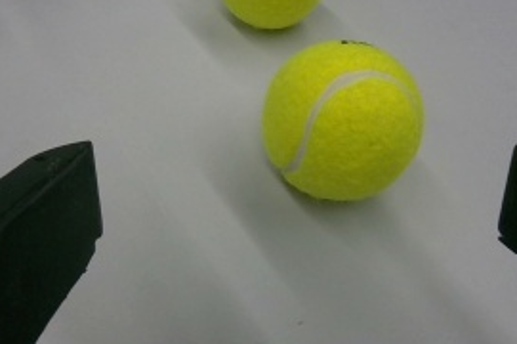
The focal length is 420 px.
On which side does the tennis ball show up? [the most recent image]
right

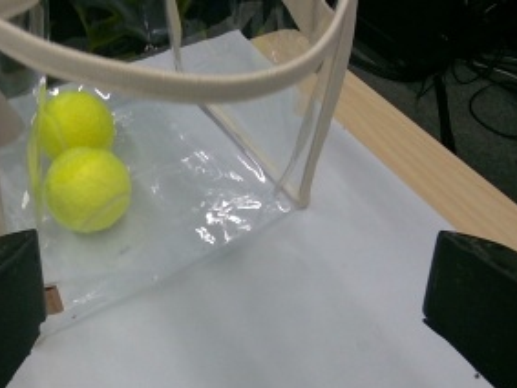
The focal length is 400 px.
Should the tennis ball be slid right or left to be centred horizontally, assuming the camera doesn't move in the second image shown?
right

